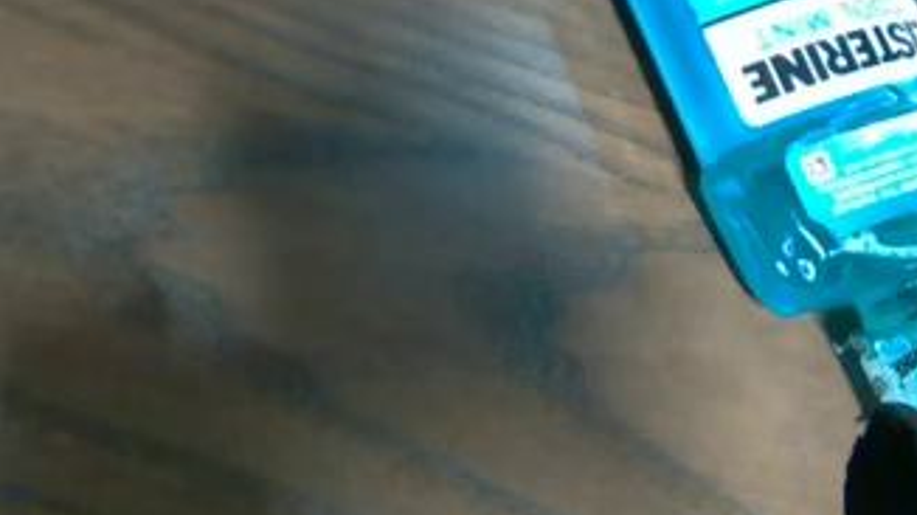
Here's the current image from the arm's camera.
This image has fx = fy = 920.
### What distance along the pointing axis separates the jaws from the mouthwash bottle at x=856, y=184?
9.2 cm in the pointing direction.

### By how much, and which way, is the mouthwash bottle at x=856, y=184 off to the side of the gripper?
9.2 cm to the right, approximately.

